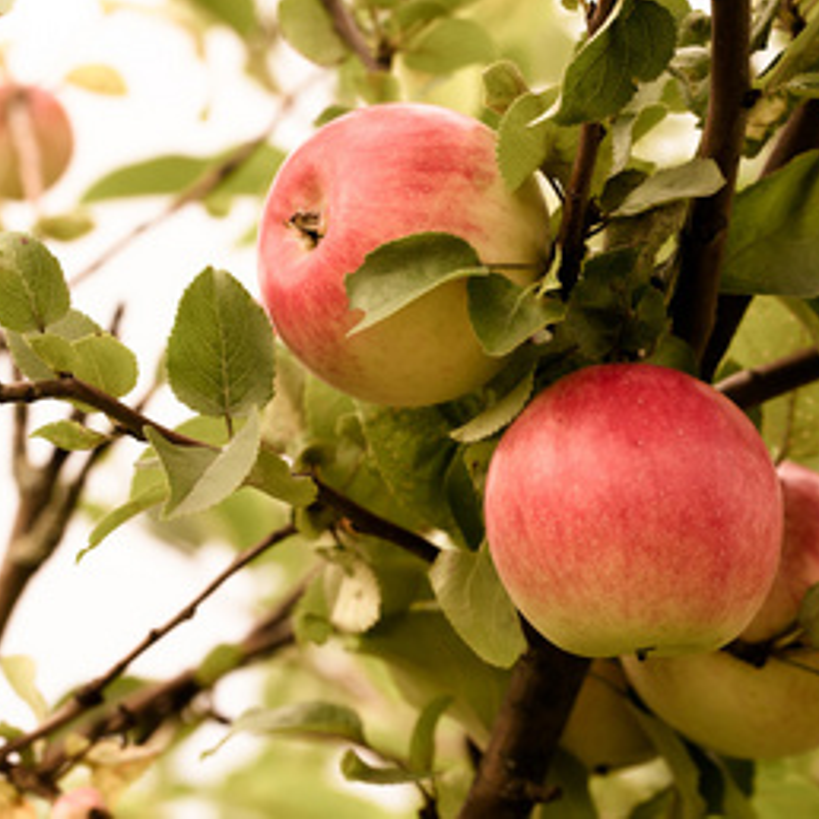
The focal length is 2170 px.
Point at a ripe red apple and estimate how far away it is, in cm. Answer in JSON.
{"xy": [376, 211], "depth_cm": 56.6}
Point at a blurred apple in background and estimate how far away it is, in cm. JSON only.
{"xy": [14, 141], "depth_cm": 104.2}
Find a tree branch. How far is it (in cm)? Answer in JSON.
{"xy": [592, 131], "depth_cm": 52.8}
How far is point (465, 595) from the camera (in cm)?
58.6
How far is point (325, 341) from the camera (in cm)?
57.3
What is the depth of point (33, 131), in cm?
105.6
